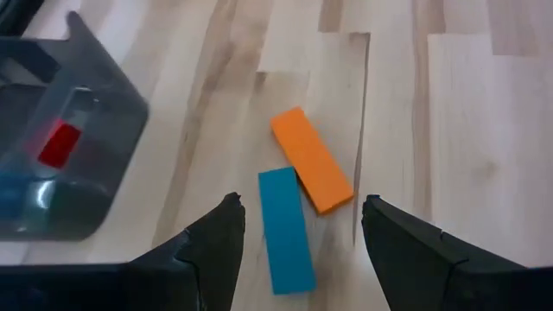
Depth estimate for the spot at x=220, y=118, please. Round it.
22 cm

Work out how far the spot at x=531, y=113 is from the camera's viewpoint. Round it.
18 cm

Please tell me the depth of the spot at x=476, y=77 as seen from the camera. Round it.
20 cm

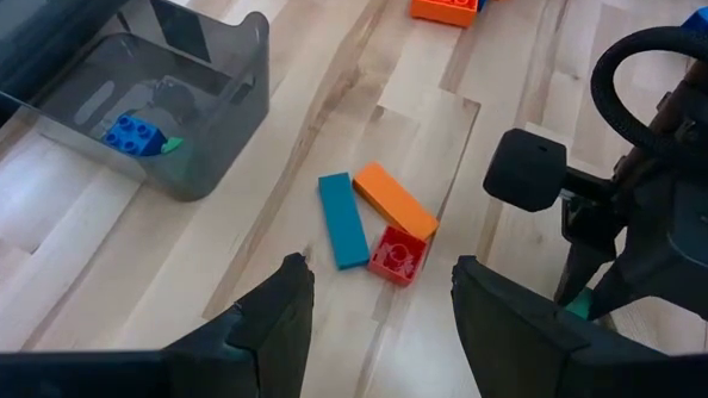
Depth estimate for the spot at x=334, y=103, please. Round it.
35 cm

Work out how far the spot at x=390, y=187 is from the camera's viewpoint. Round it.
30 cm

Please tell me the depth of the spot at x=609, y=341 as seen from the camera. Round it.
6 cm

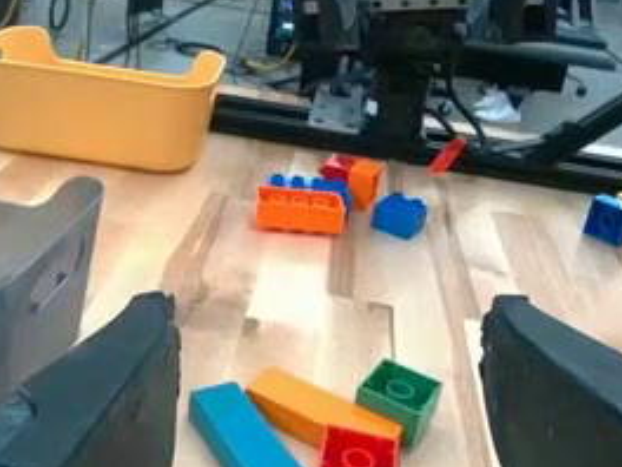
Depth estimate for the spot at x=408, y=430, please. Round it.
36 cm

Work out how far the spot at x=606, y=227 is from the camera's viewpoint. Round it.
64 cm

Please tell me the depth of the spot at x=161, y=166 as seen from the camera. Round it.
62 cm

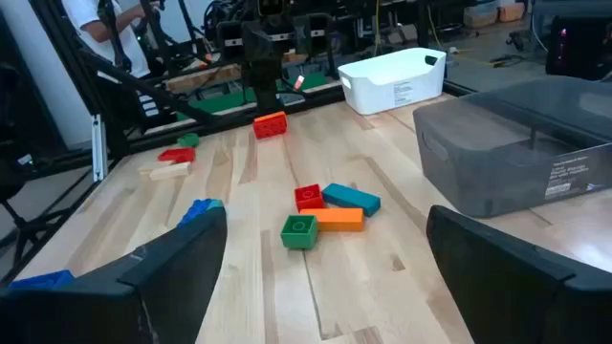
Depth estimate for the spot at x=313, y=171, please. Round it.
47 cm

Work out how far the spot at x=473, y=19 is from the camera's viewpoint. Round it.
338 cm

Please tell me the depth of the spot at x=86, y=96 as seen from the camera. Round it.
65 cm

